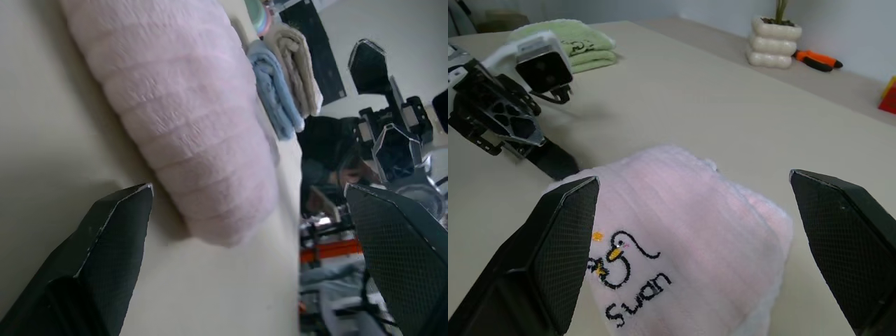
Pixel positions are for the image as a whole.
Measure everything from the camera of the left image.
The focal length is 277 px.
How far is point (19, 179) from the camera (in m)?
0.067
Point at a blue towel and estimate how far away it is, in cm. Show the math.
Position in the image: (274, 87)
Edge pixels: (253, 42), (293, 135)
Apparent span = √((293 − 253)² + (135 − 42)²) = 101 px
True span ≈ 16.5 cm
Depth = focal length × true span / apparent span = 277 × 16.5 / 101 = 45.3 cm
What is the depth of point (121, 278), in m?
0.072
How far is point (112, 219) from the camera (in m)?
0.069
